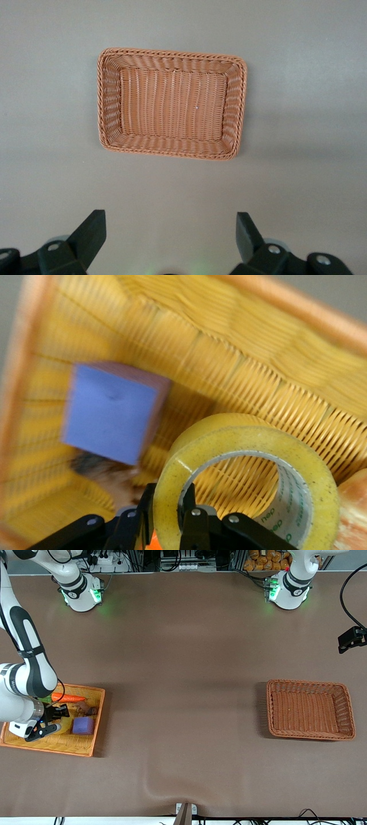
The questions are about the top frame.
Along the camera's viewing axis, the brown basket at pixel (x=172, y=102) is 57.9 cm out.
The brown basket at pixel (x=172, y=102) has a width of 24.5 cm.
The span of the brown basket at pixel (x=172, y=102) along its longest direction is 34.7 cm.
